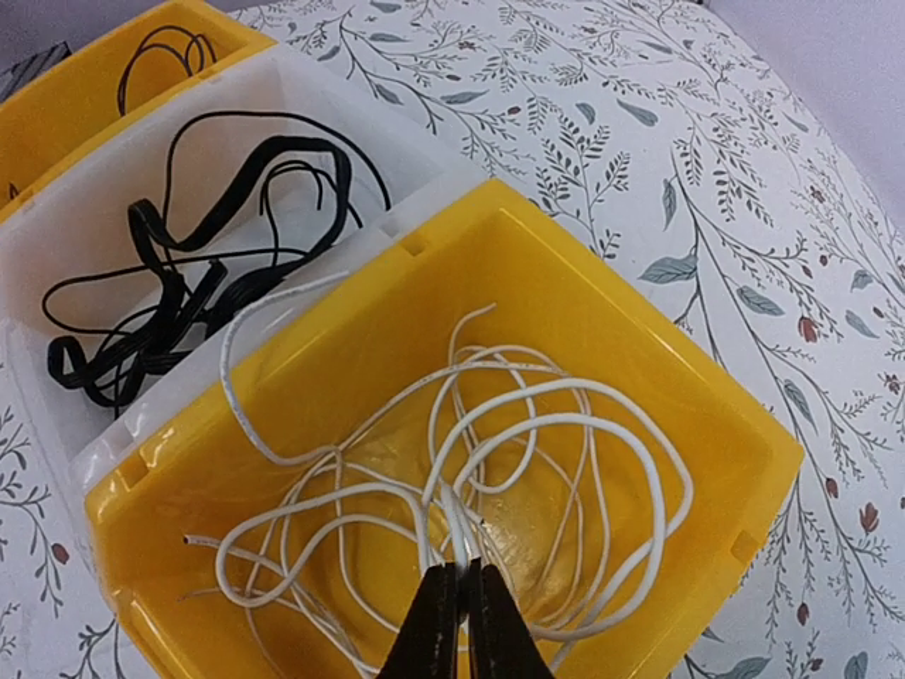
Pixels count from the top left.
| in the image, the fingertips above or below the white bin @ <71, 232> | Below |
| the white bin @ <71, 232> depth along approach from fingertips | 87 millimeters |
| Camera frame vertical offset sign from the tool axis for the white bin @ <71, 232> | Up |
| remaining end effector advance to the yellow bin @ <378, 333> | 52 millimeters |
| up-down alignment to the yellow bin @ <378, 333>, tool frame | 34 millimeters up |
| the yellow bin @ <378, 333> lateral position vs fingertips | 21 millimeters to the left |
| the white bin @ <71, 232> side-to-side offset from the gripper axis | 151 millimeters to the left |
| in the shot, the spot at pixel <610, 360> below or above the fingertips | Above |
